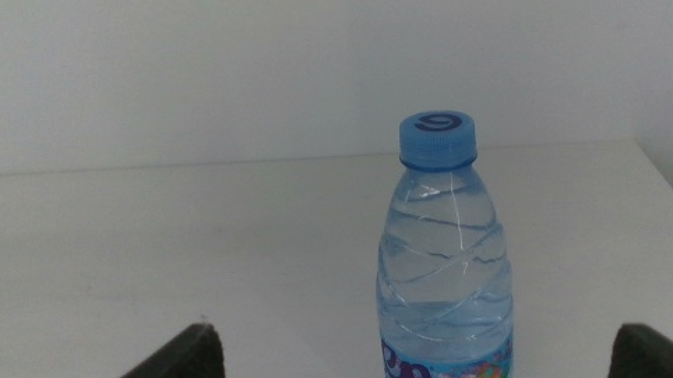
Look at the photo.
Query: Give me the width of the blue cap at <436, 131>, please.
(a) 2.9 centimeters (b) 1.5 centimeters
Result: a
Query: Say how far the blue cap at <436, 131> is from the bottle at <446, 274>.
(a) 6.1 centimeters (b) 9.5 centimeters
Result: a
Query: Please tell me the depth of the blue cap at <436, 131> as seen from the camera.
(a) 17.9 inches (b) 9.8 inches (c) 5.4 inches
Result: b
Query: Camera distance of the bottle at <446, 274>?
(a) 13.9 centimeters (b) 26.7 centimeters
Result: b
